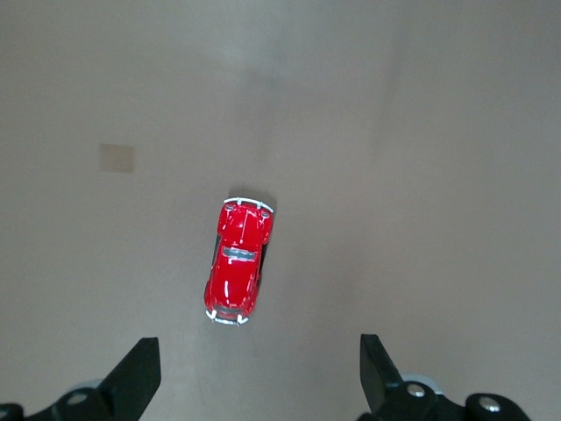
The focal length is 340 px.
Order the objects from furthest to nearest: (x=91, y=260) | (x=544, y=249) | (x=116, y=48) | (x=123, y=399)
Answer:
(x=544, y=249), (x=91, y=260), (x=116, y=48), (x=123, y=399)

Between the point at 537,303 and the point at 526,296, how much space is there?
0.60 inches

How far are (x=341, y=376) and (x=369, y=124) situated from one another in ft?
0.81

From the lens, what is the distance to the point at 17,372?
1.047 feet

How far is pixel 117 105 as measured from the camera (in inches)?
11.00

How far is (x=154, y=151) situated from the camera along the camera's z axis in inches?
11.36

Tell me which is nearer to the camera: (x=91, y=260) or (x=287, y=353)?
(x=91, y=260)

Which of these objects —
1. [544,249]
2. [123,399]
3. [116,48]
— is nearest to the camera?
[123,399]

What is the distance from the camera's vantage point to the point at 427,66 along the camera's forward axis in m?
0.29

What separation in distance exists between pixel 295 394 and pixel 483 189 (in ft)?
0.89

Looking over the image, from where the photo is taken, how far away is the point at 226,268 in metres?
0.28

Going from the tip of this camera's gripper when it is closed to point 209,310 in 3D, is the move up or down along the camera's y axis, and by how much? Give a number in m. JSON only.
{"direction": "down", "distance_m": 0.024}

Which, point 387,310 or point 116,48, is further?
point 387,310

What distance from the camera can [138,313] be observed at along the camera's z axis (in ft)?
1.04

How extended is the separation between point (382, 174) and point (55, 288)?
313mm

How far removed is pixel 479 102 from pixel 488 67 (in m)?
0.03

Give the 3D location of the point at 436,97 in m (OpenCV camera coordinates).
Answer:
(0.133, -0.101, 0.294)

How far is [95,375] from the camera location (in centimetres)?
32.5

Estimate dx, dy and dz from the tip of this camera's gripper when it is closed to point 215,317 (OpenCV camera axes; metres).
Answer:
(-0.052, 0.032, 0.144)

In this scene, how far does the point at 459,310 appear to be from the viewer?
1.098 ft

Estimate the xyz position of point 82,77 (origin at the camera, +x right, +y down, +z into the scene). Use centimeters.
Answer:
(-16.3, -11.1, 27.4)

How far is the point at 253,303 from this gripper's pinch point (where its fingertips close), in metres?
0.14

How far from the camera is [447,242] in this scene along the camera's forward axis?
320mm

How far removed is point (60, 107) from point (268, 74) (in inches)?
6.82

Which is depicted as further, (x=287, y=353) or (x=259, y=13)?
(x=287, y=353)

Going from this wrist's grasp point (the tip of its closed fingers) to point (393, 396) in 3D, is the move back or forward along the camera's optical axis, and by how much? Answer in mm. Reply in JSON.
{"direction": "back", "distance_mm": 61}

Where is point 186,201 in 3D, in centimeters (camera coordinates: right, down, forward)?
(-8.5, -1.1, 29.9)
